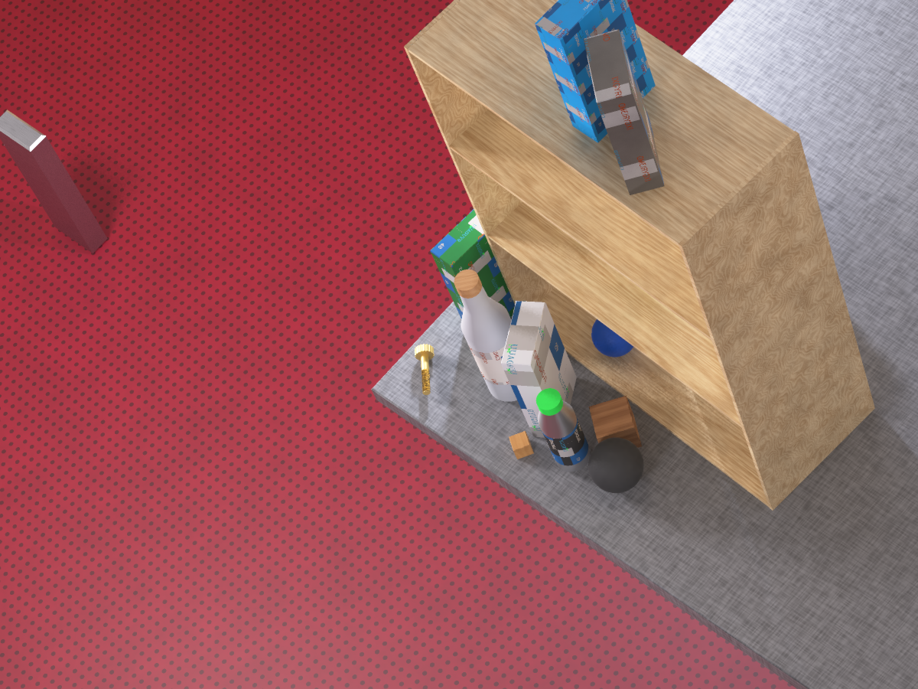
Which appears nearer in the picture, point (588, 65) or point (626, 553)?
point (588, 65)

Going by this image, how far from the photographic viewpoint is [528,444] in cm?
398.3

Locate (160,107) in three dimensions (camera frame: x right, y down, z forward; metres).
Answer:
(-0.506, -0.401, 5.552)

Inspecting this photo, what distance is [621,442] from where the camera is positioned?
3.904 metres

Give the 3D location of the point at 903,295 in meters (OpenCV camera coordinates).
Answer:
(0.542, -0.060, 3.989)

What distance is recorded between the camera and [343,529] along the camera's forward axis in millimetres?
5012

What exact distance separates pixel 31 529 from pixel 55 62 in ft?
3.054

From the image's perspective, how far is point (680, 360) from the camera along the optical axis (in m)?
3.788

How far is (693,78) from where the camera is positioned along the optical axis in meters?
3.525

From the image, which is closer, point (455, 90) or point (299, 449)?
point (455, 90)

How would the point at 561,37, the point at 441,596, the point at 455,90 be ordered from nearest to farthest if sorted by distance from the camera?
1. the point at 561,37
2. the point at 455,90
3. the point at 441,596

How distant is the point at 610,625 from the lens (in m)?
4.808

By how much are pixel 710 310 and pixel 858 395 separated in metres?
0.411

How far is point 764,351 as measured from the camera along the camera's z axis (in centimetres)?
365.4

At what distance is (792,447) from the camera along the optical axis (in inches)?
150.48

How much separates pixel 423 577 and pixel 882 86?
1.183 meters

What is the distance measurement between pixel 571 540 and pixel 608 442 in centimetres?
101.0
